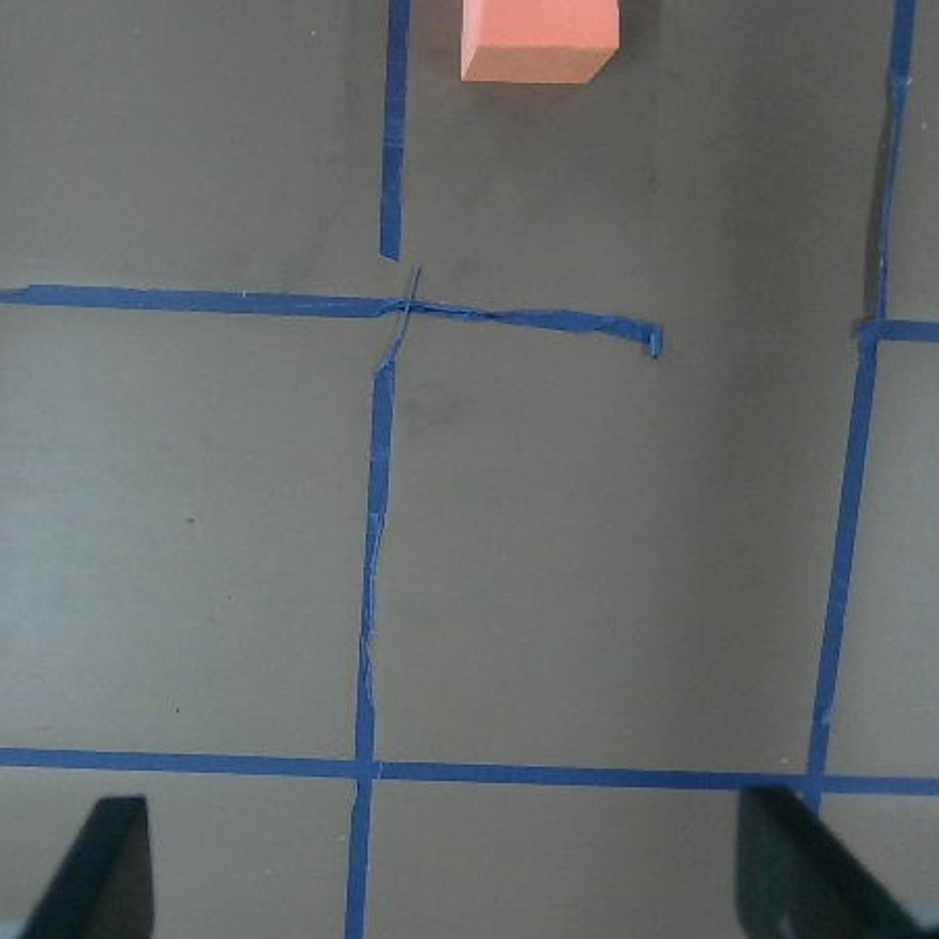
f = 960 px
[INFO] range to the orange block at (539, 21) from gripper tips (cm): 34
